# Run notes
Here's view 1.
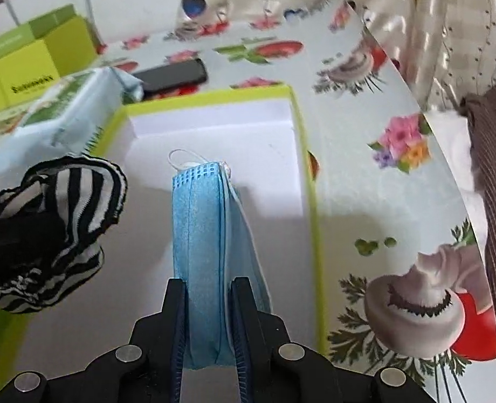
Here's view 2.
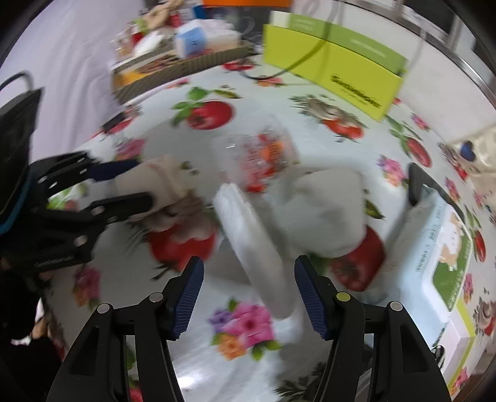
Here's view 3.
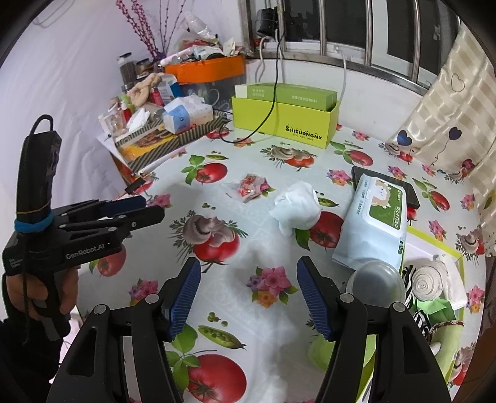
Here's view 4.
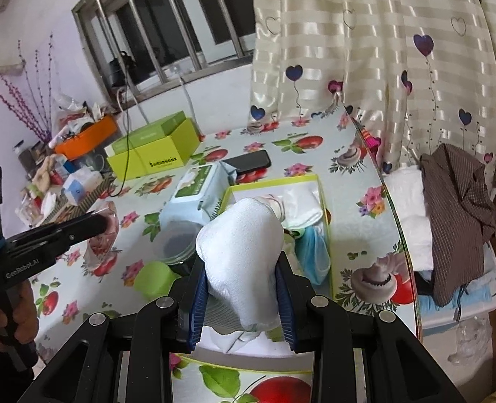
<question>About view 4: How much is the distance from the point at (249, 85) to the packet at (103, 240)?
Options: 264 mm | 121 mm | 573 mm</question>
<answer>573 mm</answer>
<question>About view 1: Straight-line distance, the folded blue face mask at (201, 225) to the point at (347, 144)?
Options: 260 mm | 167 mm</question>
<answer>167 mm</answer>
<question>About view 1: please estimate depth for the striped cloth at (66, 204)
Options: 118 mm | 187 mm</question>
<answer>118 mm</answer>
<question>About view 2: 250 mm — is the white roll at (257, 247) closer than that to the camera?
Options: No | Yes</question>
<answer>Yes</answer>
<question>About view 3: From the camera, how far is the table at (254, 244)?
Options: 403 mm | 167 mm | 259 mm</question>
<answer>259 mm</answer>
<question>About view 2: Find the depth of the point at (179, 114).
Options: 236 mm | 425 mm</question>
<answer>236 mm</answer>
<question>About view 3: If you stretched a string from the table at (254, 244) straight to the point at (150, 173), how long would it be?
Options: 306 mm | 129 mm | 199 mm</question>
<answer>306 mm</answer>
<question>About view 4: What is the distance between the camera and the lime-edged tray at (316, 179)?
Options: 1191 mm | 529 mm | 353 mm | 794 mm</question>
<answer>353 mm</answer>
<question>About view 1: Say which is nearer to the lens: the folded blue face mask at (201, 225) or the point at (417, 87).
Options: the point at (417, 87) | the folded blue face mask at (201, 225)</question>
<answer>the folded blue face mask at (201, 225)</answer>
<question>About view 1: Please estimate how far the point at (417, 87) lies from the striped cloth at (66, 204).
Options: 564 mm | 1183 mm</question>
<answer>564 mm</answer>
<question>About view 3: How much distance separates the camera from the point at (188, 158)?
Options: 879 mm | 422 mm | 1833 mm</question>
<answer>422 mm</answer>
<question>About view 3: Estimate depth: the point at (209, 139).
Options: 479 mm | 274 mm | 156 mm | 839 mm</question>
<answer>479 mm</answer>
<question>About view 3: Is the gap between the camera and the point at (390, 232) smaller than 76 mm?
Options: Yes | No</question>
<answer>No</answer>
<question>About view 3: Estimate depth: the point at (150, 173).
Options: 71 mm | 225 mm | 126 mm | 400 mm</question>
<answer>400 mm</answer>
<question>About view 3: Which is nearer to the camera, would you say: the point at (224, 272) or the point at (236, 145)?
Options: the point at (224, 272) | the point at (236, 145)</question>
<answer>the point at (224, 272)</answer>
